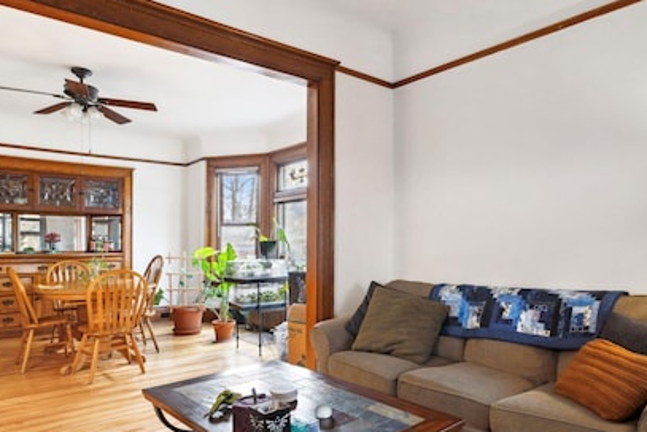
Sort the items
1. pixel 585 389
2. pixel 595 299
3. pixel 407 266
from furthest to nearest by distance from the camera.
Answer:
pixel 407 266, pixel 595 299, pixel 585 389

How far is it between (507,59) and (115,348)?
3934 mm

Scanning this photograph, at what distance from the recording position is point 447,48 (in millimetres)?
3434

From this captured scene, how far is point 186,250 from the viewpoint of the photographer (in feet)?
23.5

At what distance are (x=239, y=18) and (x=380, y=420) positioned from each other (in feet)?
8.09

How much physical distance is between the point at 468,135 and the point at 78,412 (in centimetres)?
328

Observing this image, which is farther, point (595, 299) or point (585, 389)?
point (595, 299)

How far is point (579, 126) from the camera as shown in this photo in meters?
2.67

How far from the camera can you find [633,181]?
242 cm

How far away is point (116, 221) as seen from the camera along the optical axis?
663 cm

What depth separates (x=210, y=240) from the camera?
679 cm

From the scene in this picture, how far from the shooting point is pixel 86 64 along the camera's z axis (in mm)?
4274

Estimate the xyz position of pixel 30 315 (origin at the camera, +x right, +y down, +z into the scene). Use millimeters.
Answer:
(-2562, 888, 4243)

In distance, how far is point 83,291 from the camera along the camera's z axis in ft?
13.8

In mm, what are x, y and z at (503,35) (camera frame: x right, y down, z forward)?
(1228, -1219, 3106)

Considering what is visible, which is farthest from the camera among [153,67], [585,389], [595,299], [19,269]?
[19,269]

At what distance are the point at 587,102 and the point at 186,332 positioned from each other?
4.93m

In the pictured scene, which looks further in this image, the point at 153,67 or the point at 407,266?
the point at 153,67

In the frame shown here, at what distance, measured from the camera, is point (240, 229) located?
6641 mm

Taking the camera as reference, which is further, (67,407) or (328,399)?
(67,407)

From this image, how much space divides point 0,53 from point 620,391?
486cm

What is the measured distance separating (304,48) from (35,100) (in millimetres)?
3632

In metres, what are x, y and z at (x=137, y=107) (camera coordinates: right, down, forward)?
(-1.60, -0.94, 4.20)
